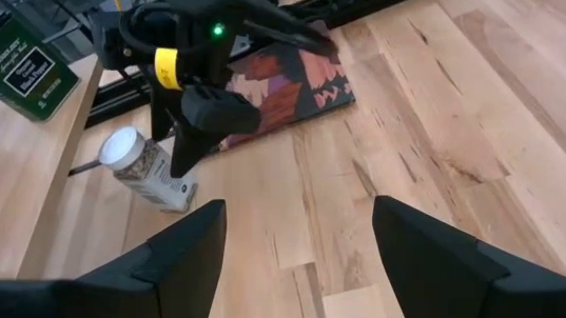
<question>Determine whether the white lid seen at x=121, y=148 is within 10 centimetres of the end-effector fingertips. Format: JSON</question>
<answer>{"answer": false}</answer>
